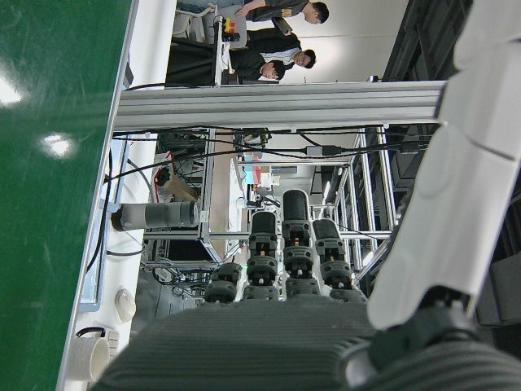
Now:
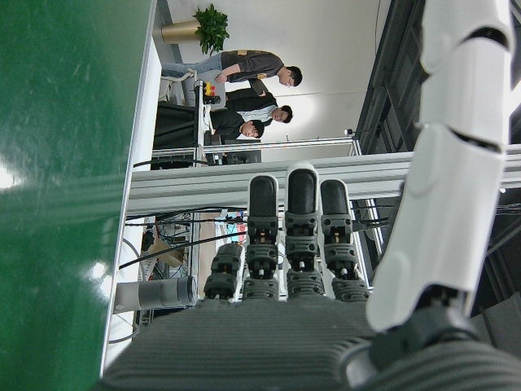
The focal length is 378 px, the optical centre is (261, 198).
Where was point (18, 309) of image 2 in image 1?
[13, 164]
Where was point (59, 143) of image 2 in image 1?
[48, 42]
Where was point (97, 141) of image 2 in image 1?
[85, 48]
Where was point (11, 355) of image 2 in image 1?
[8, 196]
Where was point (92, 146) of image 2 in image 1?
[80, 51]
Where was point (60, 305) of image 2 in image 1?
[50, 174]
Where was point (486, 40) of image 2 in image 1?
moved
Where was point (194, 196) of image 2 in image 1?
[184, 115]
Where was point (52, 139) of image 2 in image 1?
[41, 38]
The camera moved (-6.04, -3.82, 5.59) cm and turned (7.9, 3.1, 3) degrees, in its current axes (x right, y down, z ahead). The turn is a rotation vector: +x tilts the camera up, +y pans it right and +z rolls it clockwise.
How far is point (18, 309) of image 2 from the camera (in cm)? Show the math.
Same point in image 1: (13, 164)
Lens distortion: small
Without the rotation = (13, 164) rotated by (-7.9, -3.1, -3) degrees = (-17, 230)
Disparity in y = 230 - 309 = -79 px
Pixels from centre = 230 - 198 = 32 px
Depth = (focal length * move down - pixels from centre * move ahead) / disparity = (378 * (-3.82) - 32 * 5.59) / (-79) = (-1443.96 - 178.88) / (-79) = -1622.84 / (-79) = 20.5 cm
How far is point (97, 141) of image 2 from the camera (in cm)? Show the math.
Same point in image 1: (85, 48)
Lens distortion: small
Without the rotation = (85, 48) rotated by (-7.9, -3.1, -3) degrees = (61, 112)
Disparity in x = 61 - 97 = -36 px
Pixels from centre = 61 - 261 = -200 px
Depth = (focal length * move right - pixels from centre * move ahead) / disparity = (378 * (-6.04) - (-200) * 5.59) / (-36) = (-2283.12 - (-1118)) / (-36) = -1165.12 / (-36) = 32.4 cm
